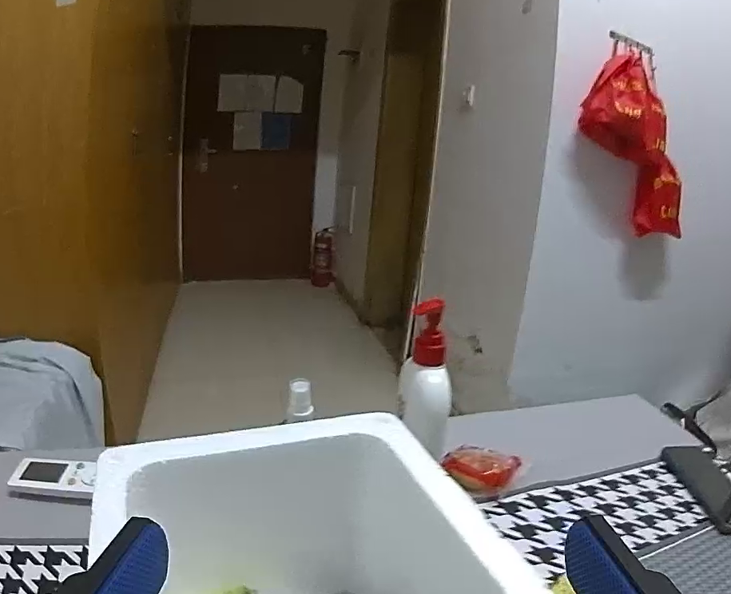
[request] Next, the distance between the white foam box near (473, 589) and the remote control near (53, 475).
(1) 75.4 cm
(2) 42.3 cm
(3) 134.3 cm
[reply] (2)
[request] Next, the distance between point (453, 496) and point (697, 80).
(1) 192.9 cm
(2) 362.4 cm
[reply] (1)
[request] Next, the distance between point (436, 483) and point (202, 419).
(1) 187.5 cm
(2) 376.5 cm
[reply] (1)
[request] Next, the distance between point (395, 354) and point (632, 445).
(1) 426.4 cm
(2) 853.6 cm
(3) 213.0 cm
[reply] (3)
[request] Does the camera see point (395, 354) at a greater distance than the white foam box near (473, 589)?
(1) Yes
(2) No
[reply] (1)
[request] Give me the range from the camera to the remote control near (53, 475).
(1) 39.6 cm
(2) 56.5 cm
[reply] (1)
